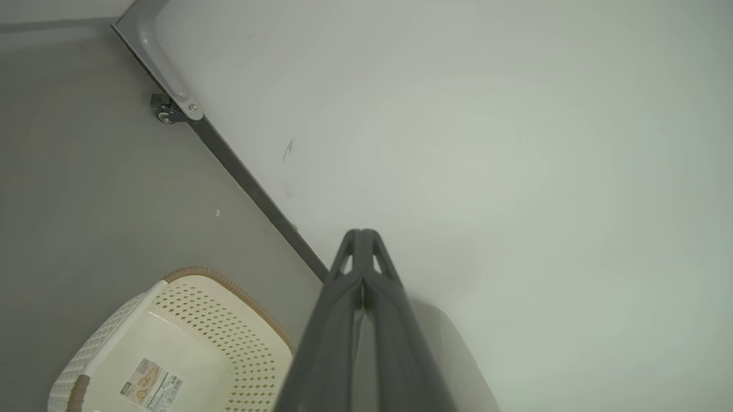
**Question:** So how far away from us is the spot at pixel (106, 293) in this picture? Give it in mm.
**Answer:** 364 millimetres

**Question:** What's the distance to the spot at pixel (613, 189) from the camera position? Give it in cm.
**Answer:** 54.0 centimetres

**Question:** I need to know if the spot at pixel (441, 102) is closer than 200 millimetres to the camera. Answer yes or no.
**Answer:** no

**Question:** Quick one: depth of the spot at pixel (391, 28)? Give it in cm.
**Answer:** 44.7 centimetres

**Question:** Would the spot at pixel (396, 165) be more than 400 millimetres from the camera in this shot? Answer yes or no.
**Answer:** yes

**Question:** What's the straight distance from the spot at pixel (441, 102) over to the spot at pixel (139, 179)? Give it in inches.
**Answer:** 21.0 inches

